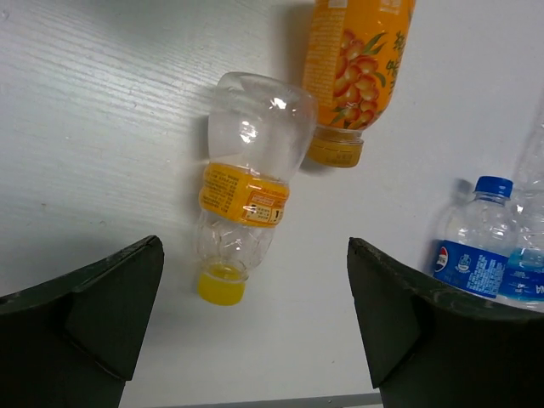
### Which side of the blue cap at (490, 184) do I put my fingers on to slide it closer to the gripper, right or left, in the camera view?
right

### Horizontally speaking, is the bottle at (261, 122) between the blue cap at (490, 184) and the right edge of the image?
no

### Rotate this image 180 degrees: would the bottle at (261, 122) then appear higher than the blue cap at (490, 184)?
no

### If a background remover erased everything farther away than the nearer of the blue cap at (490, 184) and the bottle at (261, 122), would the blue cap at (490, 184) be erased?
yes

